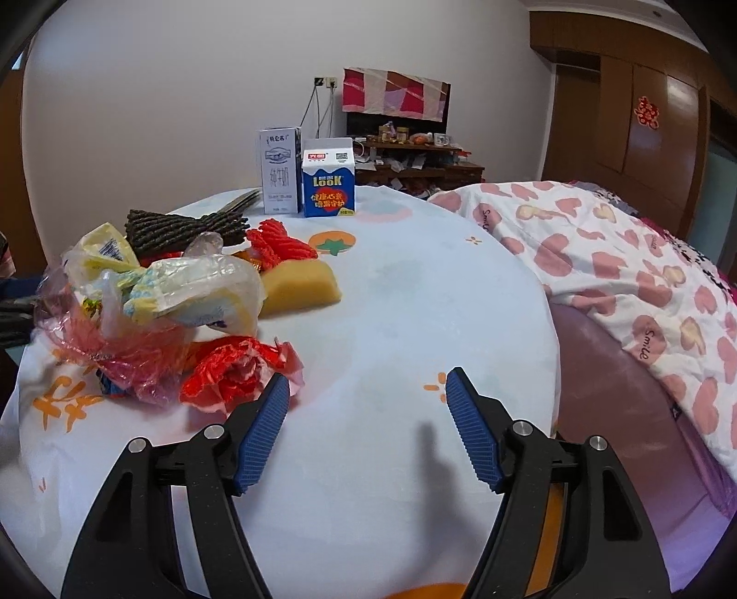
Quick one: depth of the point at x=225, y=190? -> Close to 183.1 centimetres.
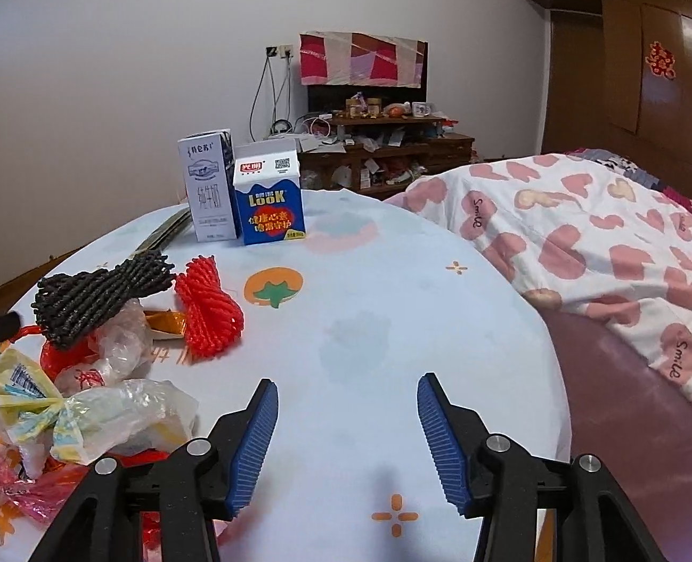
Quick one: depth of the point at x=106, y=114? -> Close to 137.5 centimetres.
